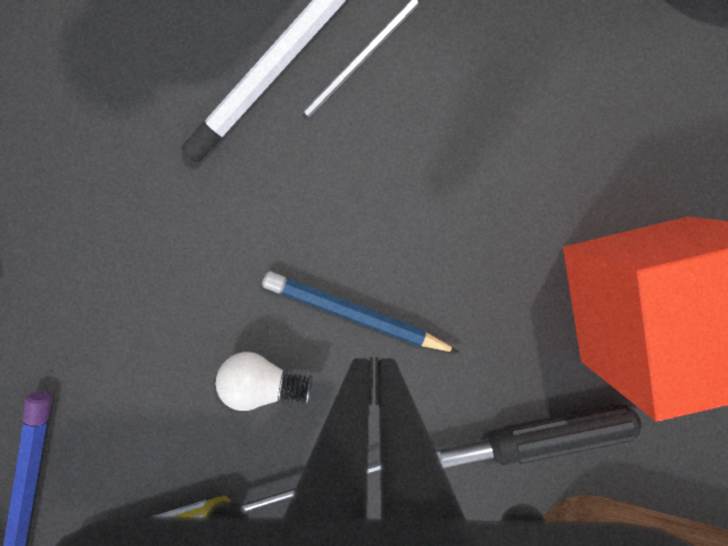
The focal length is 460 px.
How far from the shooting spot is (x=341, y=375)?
0.196 meters

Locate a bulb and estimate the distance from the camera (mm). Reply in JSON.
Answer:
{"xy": [257, 382], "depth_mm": 174}

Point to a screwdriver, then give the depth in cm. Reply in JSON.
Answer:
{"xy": [549, 437], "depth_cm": 18.8}

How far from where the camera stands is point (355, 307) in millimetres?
185

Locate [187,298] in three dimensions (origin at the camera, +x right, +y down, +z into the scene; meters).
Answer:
(-0.073, 0.010, 0.188)

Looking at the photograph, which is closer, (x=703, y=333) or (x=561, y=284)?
(x=703, y=333)

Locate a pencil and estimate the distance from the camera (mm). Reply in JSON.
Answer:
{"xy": [353, 312], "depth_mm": 184}

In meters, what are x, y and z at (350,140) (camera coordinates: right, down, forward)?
(-0.005, -0.051, 0.177)

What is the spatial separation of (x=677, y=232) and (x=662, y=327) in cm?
4.6

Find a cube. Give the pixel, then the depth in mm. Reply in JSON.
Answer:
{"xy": [655, 313], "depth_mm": 139}

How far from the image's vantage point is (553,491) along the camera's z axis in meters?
0.209

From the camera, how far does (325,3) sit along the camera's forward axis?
0.525ft

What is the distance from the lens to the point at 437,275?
7.41 inches

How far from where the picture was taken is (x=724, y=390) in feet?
0.476

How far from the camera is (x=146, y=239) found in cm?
18.3

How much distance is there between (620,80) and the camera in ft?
0.572

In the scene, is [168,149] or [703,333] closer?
[703,333]

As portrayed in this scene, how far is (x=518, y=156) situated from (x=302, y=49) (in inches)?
3.61

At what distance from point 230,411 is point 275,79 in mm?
137

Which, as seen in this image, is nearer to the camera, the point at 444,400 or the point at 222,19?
the point at 222,19
